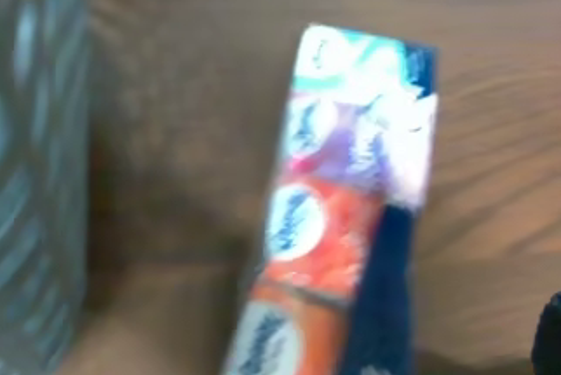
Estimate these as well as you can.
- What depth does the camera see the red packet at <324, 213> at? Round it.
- 9 inches, roughly.
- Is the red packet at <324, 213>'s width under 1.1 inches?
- no
